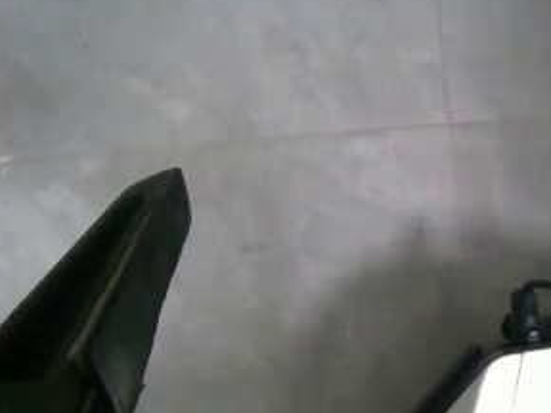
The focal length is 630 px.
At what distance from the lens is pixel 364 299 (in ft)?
2.44

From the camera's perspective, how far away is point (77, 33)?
0.81 m

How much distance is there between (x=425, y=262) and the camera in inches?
29.16

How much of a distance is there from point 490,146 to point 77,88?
0.51 m

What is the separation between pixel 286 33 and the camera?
794 millimetres

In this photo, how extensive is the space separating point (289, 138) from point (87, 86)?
252 millimetres

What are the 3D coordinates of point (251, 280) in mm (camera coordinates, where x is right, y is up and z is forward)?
(-26, -87, 760)

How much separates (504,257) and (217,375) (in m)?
0.37

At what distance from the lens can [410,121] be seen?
766 mm

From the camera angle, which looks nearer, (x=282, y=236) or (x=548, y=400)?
(x=548, y=400)

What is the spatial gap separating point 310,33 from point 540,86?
29.7 centimetres

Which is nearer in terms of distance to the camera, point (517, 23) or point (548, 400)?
point (548, 400)

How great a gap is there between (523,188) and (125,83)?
1.652 feet

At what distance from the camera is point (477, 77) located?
764 millimetres

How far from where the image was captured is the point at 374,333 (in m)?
0.74

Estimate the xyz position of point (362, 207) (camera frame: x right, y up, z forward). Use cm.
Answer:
(10.7, -0.1, 75.7)

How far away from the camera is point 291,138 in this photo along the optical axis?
77.8 centimetres

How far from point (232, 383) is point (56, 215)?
11.35 inches

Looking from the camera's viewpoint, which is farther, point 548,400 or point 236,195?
point 236,195

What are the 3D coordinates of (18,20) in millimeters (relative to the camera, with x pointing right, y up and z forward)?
(-306, 226, 822)

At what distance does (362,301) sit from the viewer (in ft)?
2.44
